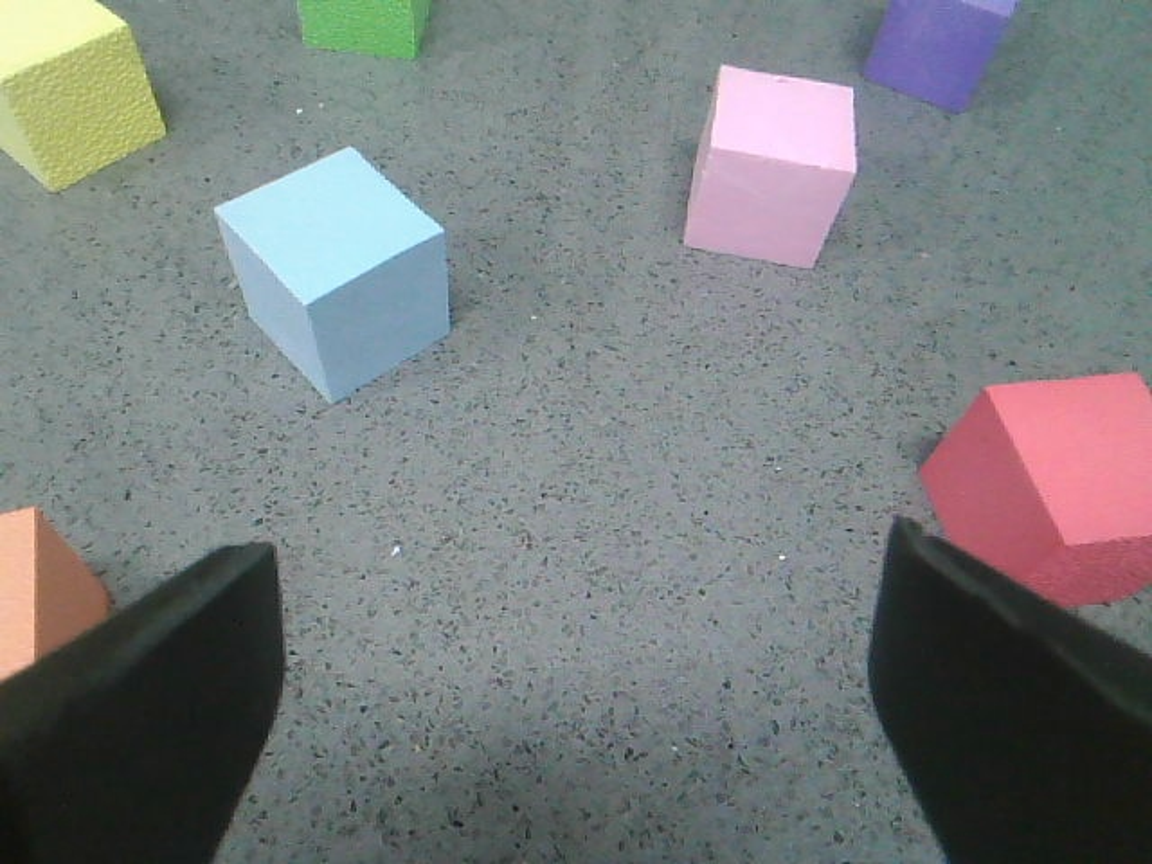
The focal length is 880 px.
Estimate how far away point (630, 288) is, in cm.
40.1
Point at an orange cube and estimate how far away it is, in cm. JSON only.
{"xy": [38, 591], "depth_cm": 24.0}
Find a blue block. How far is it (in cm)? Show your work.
Position in the image: (335, 272)
Edges: (300, 170), (390, 370)
Apparent size = sqrt((390 - 300)^2 + (370 - 170)^2) = 219 px
Actual size ≈ 8.4 cm
Distance from the camera = focal length * actual size / apparent size = 880 * 8.4 / 219 = 33.8 cm
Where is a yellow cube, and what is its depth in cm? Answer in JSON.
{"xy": [69, 89], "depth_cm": 38.1}
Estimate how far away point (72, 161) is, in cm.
40.2
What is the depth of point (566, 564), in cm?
32.0
